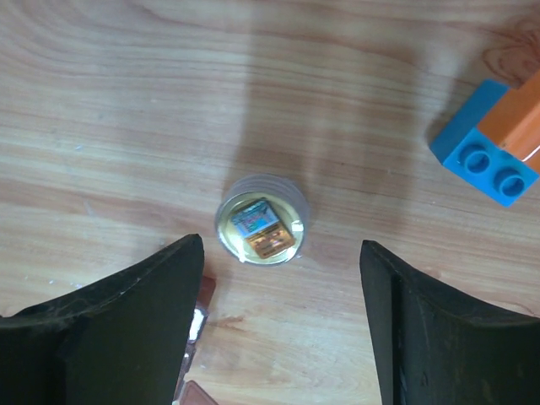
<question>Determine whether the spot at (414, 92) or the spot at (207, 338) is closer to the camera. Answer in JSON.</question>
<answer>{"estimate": "spot at (414, 92)"}</answer>
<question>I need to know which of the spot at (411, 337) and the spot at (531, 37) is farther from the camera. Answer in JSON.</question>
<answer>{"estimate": "spot at (531, 37)"}</answer>
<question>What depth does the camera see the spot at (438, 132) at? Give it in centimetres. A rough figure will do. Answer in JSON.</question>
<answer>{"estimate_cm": 14}</answer>
